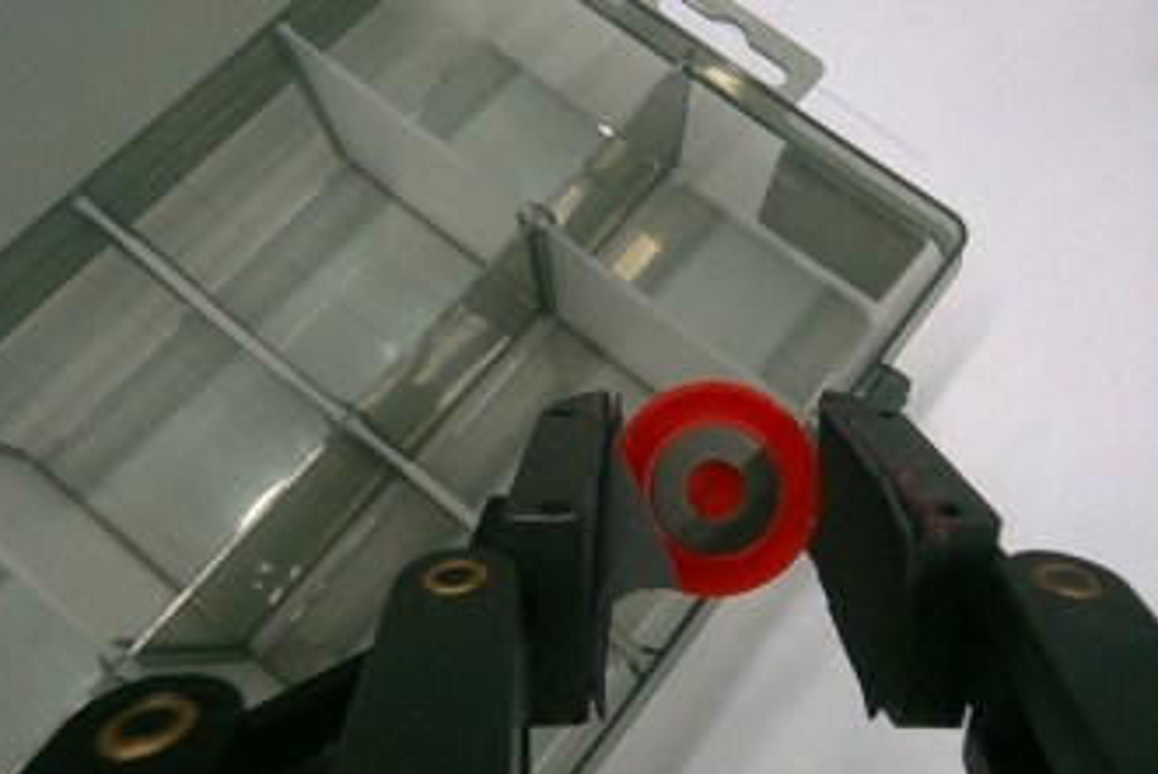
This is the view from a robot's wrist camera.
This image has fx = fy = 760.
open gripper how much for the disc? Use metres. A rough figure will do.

0.02m

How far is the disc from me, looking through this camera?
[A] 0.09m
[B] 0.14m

[A] 0.09m

